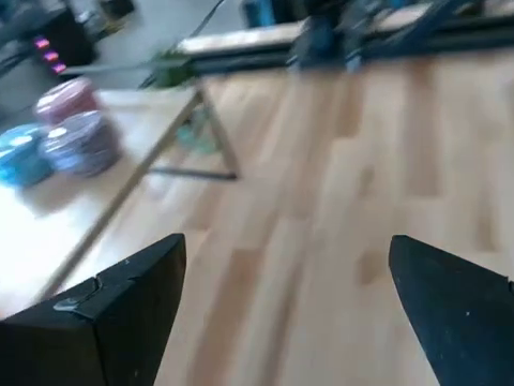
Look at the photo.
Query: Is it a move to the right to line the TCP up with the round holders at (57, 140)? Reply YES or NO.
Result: NO
